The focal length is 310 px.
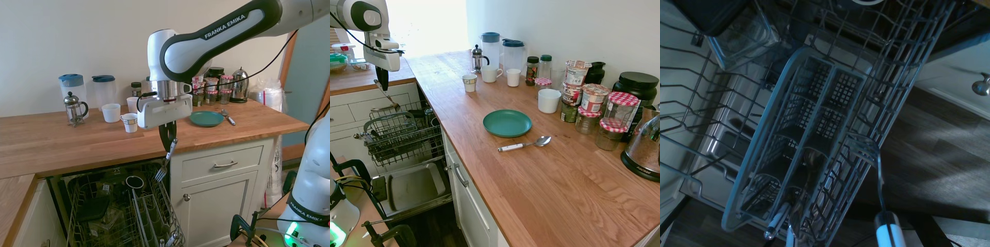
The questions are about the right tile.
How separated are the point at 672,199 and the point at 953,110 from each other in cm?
97.9

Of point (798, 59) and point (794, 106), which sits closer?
point (798, 59)

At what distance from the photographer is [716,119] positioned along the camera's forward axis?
86.8 centimetres

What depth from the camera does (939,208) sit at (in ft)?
3.92

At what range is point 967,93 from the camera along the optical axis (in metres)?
0.84

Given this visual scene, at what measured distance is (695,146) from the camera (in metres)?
0.91

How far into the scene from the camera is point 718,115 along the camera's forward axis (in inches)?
34.14

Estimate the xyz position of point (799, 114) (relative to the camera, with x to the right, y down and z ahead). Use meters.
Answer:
(-0.053, -0.018, 0.533)

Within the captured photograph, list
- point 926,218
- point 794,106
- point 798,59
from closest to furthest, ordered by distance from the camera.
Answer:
point 798,59
point 794,106
point 926,218

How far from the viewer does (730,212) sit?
0.34m

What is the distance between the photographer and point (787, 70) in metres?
0.32

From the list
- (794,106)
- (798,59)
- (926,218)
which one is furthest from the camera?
(926,218)

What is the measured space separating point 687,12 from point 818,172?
0.901 ft

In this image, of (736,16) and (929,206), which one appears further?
(929,206)

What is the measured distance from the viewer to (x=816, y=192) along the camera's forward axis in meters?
0.42

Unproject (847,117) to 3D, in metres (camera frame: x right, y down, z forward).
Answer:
(0.024, -0.010, 0.398)

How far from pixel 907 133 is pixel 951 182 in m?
0.25

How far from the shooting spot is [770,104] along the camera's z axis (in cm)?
32.1

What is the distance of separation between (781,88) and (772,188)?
0.833ft

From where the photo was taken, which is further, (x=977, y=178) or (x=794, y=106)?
(x=977, y=178)

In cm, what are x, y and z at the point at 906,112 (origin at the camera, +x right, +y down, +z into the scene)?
(28.7, -5.0, 115.8)

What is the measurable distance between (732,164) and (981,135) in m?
0.89

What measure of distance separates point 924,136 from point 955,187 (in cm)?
22.9
